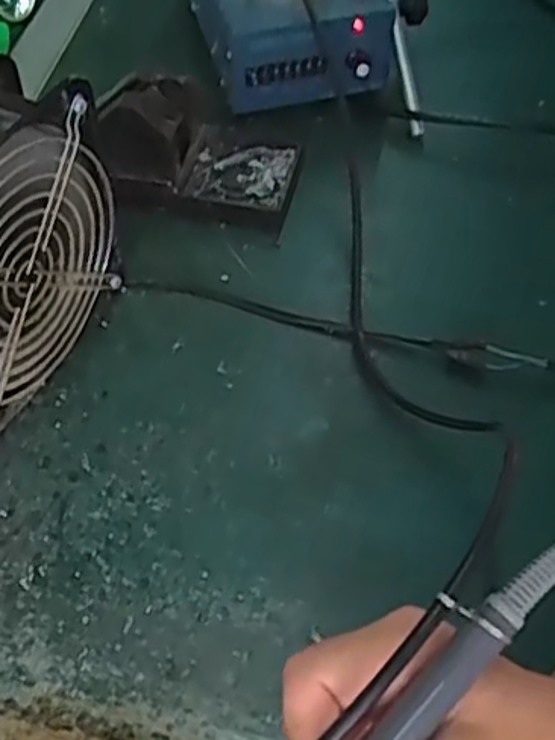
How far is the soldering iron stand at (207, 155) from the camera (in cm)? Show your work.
Edge pixels: (96, 125), (298, 173)
Real size ≈ 12.4 cm
Size in pixels = √((298 − 96)² + (173 − 125)²) = 208 px
Focal length ≈ 880 px
Distance from the camera = focal length × real size / size in pixels = 880 × 12.4 / 208 = 52.5 cm
